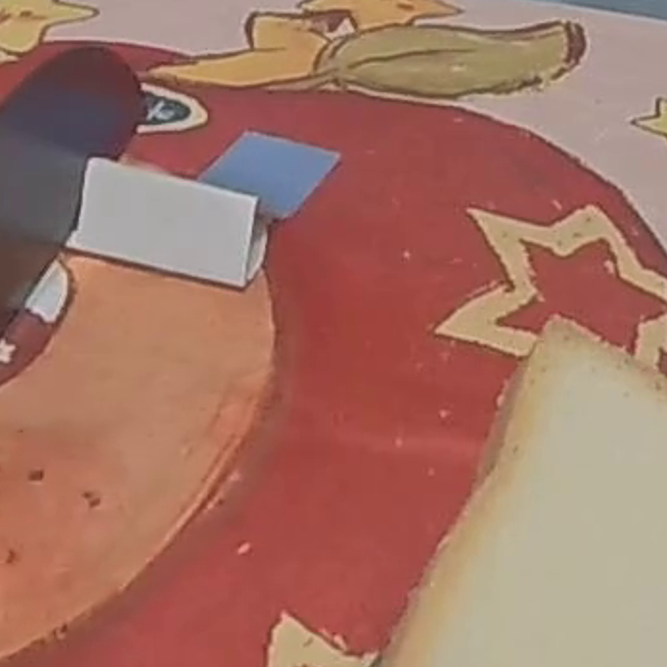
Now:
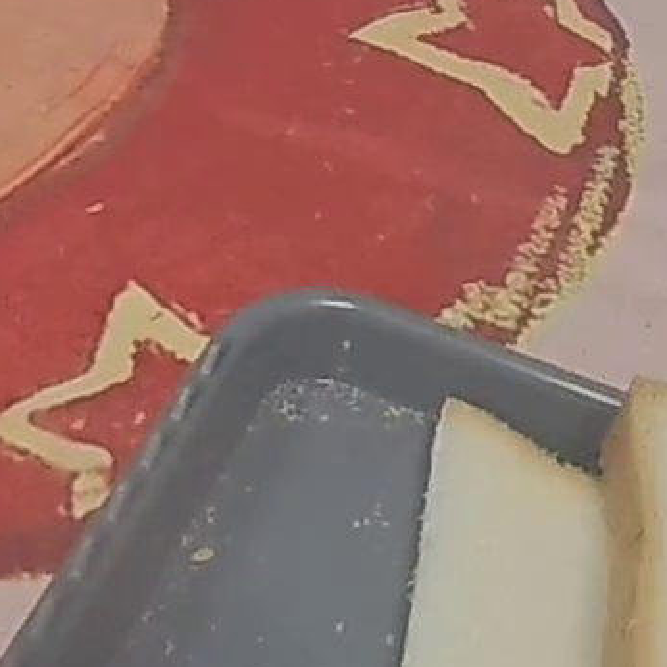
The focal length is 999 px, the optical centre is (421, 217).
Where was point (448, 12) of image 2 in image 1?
[520, 286]
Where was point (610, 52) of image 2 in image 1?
out of view
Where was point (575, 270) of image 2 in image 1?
hidden
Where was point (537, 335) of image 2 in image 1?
hidden
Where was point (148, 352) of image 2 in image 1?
out of view
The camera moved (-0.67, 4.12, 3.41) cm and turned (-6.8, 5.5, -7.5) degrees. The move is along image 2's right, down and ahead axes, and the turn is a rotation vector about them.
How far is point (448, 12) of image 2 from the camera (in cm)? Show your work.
In image 1: (520, 286)
Lens distortion: small
With the camera's turn undone = (520, 286) rotated by (6.8, -5.5, 7.5) degrees = (422, 173)
Disparity in y = 173 - 12 = 161 px
Pixels from centre = 173 - 217 = -44 px
Depth = (focal length * move down - pixels from centre * move ahead) / disparity = (999 * 4.12 - (-44) * 3.41) / 161 = (4115.88 - (-150.04)) / 161 = 4265.92 / 161 = 26.5 cm
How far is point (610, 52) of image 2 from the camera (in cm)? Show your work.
In image 1: out of view, so can't triangulate
Depth ~ 26.2 cm
